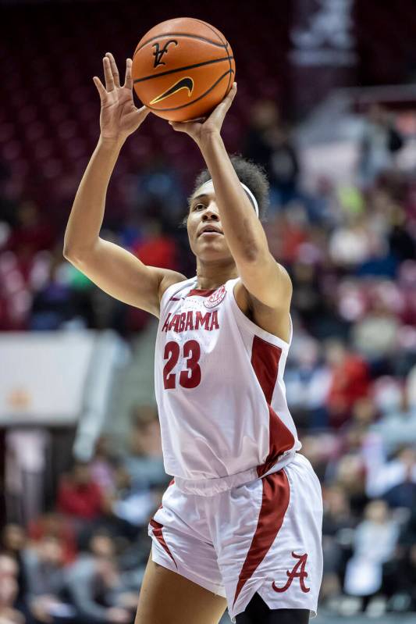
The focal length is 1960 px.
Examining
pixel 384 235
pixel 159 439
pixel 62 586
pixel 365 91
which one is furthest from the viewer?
pixel 365 91

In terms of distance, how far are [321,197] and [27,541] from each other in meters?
8.41

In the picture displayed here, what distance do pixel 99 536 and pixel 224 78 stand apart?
32.5 ft

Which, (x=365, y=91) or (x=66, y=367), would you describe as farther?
(x=365, y=91)

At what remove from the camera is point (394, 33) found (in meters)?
30.1

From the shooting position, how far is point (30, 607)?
1447cm

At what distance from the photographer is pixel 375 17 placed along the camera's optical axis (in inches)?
1204

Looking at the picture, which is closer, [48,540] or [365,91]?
[48,540]

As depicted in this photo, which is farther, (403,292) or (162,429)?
(403,292)

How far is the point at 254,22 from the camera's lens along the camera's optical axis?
105 feet

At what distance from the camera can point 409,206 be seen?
78.2ft

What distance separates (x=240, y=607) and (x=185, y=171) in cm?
1976

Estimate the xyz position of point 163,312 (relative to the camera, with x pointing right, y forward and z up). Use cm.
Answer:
(-15, 680, 0)

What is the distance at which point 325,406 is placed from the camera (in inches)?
704

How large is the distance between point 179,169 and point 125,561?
11.3 m

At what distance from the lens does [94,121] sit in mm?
29946

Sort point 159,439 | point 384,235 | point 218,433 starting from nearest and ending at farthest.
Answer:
point 218,433 → point 159,439 → point 384,235

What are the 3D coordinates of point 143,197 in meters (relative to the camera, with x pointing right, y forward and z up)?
(-0.80, 24.14, 1.42)

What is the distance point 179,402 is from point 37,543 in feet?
33.6

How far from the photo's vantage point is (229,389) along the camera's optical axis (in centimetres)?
625

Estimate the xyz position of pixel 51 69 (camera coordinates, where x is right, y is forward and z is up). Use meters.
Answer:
(-2.58, 32.31, 4.01)

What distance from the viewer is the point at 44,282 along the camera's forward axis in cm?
2218

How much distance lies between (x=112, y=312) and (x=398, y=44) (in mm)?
9830
